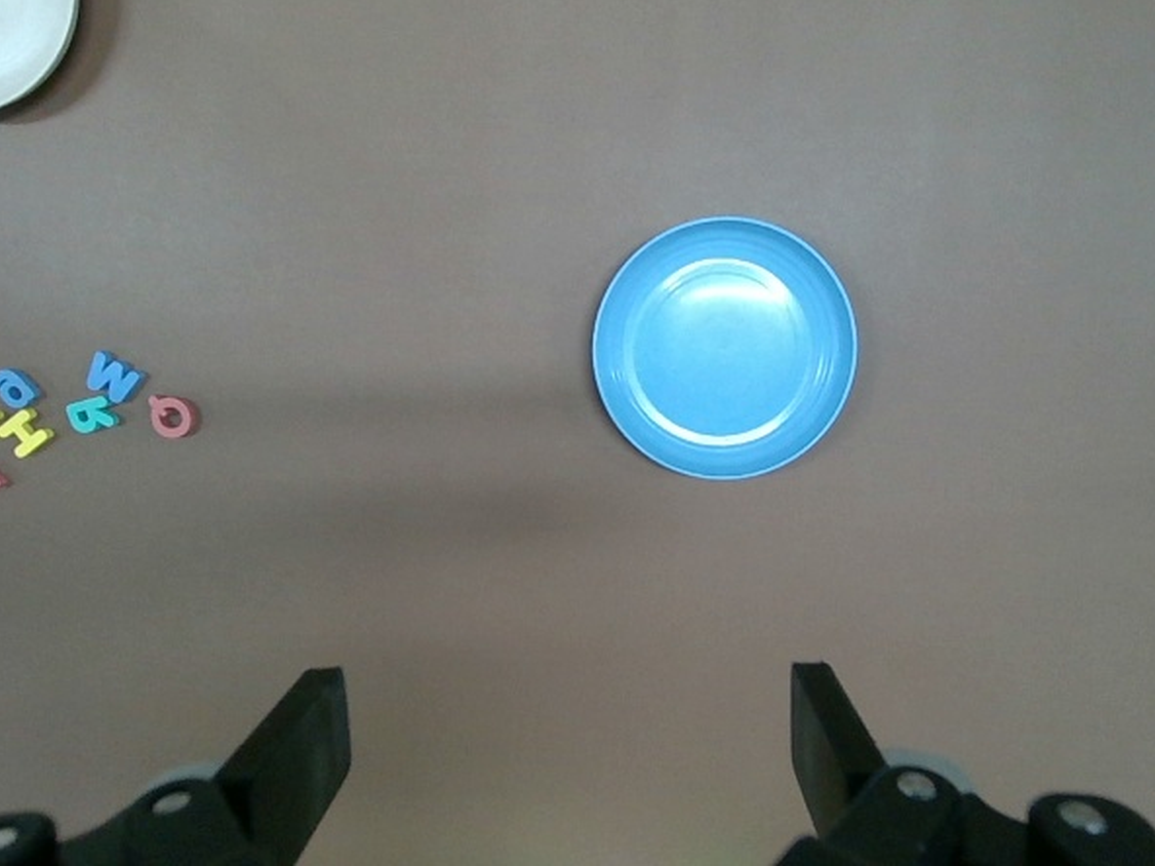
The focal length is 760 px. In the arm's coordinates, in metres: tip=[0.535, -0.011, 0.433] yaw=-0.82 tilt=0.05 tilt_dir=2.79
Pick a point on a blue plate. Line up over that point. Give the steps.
Blue plate: at (726, 344)
Spot straight below the gripper: (625, 402)
Offset right in the picture ≈ 0.079 m
Offset up in the picture ≈ 0.042 m
Picture right, in the arm's axes = (cos(yaw), sin(yaw)) = (cos(-0.82), sin(-0.82)) = (0.682, -0.731)
Picture up, in the arm's axes = (-sin(yaw), cos(yaw)) = (0.731, 0.682)
Move = offset right × picture right + offset up × picture up = 0.079 × (0.682, -0.731) + 0.042 × (0.731, 0.682) = (0.085, -0.029) m
Goal = tip + move = (0.535, -0.011) + (0.085, -0.029) = (0.620, -0.040) m
Distance to move = √(0.085² + (-0.029)²) = 0.090 m
Lined up before moving (within 0.02 m)? 0.090 ≥ 0.02, so no
